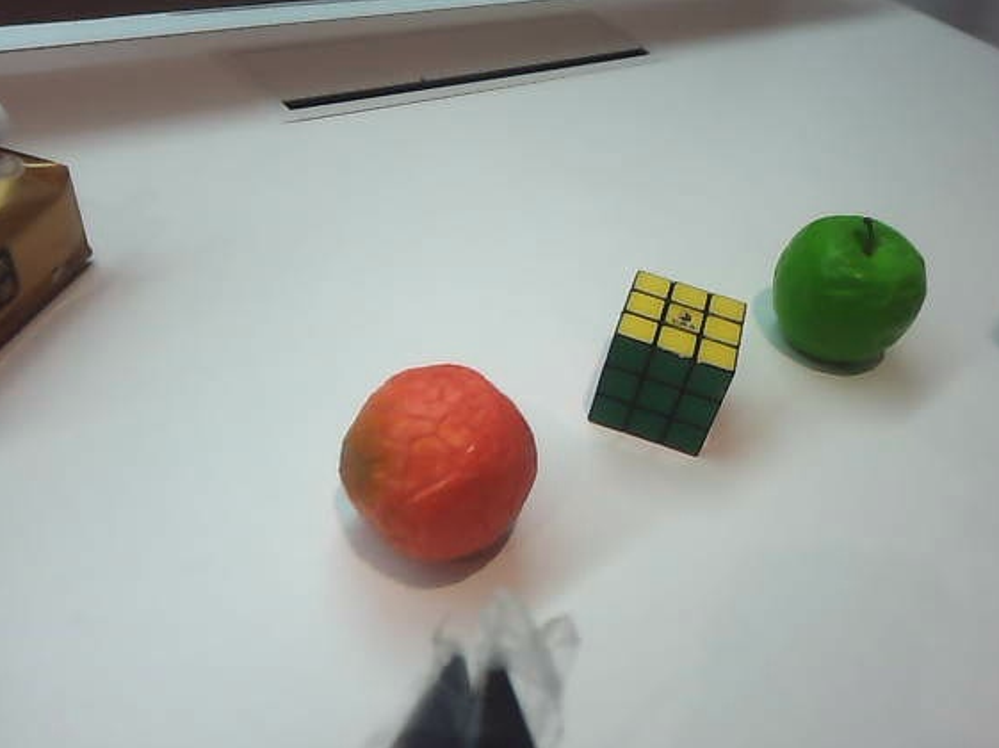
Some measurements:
Which image direction, left or right, takes a centred tool toward the apple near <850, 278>?
A. right B. left
A
Of the statements the apple is nearer or the orange near <438, 447> is nearer, regarding closeness to the lens, which one is an error?
A. the orange is nearer B. the apple is nearer
B
Suppose a camera move to centre the apple is too large. Which side of centre will the apple end up on, right or left?
A. right B. left
B
If they were exactly equal in size, which would fill less of the frame: the orange near <438, 447> or the apple?
A. the orange B. the apple
B
Which is nearer the right edge of the frame, the orange near <438, 447> or the cube near <672, 353>?
A. the cube B. the orange
A
If a box is put right beside the cube near <672, 353> on its left-hand side in the picture, is it horizontally closer to the orange near <438, 447> than the cube near <672, 353> is?
A. no B. yes
B
